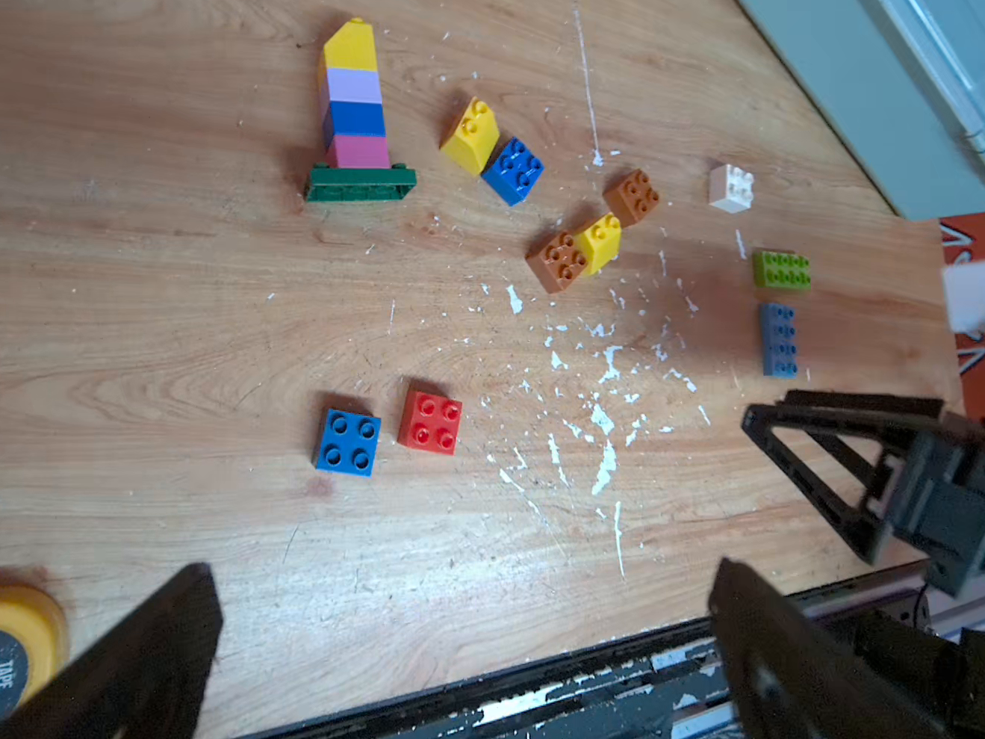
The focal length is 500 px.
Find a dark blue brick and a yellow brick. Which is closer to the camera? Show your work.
Dark blue brick: pixel (350, 433), depth ≈ 28.6 cm
Yellow brick: pixel (470, 146), depth ≈ 33.5 cm
Compare the depths: 28.6 < 33.5
Closer: dark blue brick
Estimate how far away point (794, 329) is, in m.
0.485
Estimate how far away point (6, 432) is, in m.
0.240
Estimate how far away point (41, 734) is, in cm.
6.2
